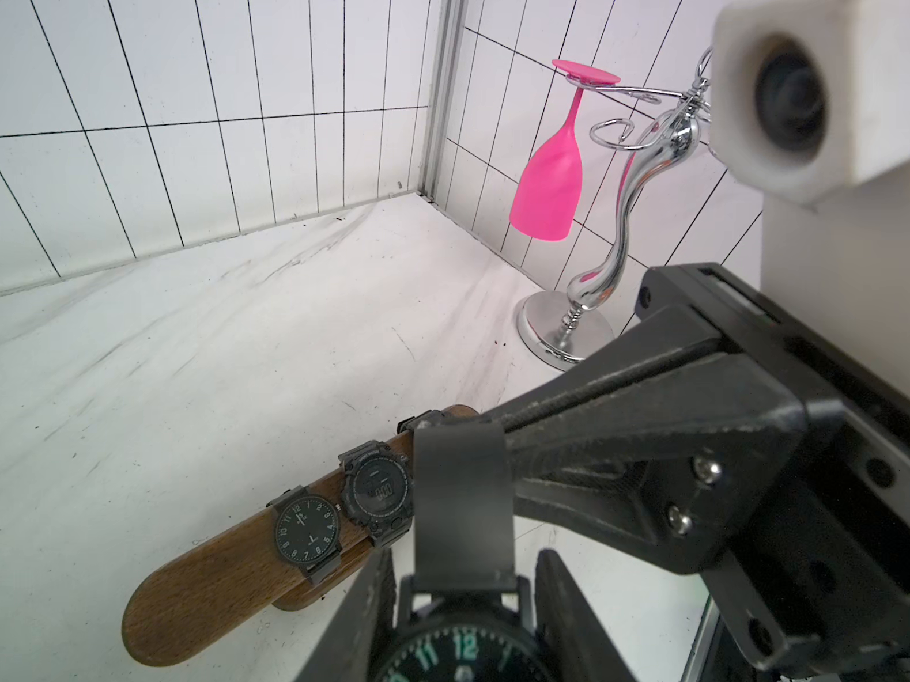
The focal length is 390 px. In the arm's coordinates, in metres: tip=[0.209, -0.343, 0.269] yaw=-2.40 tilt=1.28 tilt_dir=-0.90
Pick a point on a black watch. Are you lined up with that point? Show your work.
Black watch: at (459, 652)
Where the gripper would land if lowered vertically: (453, 565)
Offset right in the picture ~ -0.004 m
Offset up in the picture ~ -0.021 m
Picture right, in the arm's axes = (cos(yaw), sin(yaw)) = (cos(-2.40), sin(-2.40)) = (-0.737, -0.675)
Picture up, in the arm's axes = (-sin(yaw), cos(yaw)) = (0.675, -0.737)
Move = offset right * picture right + offset up * picture up = -0.004 * (-0.737, -0.675) + (-0.021) * (0.675, -0.737) = (-0.011, 0.018) m
Target = tip + move = (0.209, -0.343) + (-0.011, 0.018) = (0.198, -0.325) m
Distance to move = sqrt((-0.011)**2 + 0.018**2) = 0.021 m
Lined up (within 0.02 m)? 0.021 >= 0.02, so no
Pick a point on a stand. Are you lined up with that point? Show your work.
Stand: at (208, 586)
Where the gripper would land if lowered vertically: (453, 565)
Offset right in the picture ~ -0.101 m
Offset up in the picture ~ 0.035 m, after correcting for the viewing angle (in raw pixels, the point is below the landing spot)
Picture right, in the arm's axes = (cos(yaw), sin(yaw)) = (cos(-2.40), sin(-2.40)) = (-0.737, -0.675)
Picture up, in the arm's axes = (-sin(yaw), cos(yaw)) = (0.675, -0.737)
Move = offset right * picture right + offset up * picture up = -0.101 * (-0.737, -0.675) + 0.035 * (0.675, -0.737) = (0.098, 0.042) m
Target = tip + move = (0.209, -0.343) + (0.098, 0.042) = (0.307, -0.301) m
Distance to move = sqrt(0.098**2 + 0.042**2) = 0.107 m
Lined up (within 0.02 m)? 0.107 >= 0.02, so no
